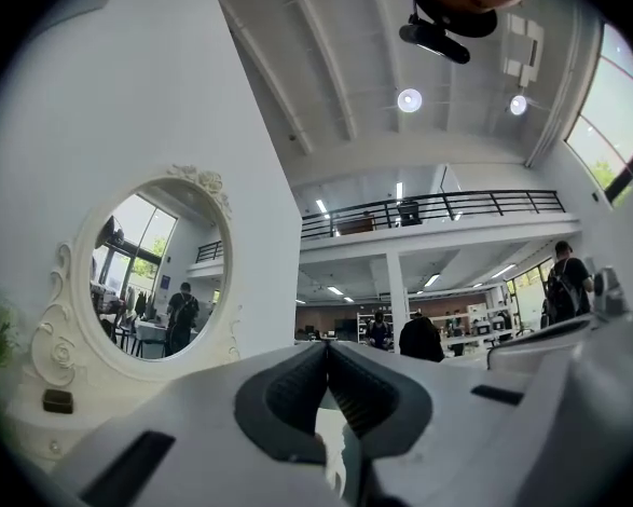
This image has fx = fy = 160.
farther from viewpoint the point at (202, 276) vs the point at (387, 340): point at (387, 340)
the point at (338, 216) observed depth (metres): 4.06
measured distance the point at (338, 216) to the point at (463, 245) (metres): 2.90
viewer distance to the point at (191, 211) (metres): 0.50
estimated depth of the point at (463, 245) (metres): 2.44
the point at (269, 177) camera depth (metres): 1.02
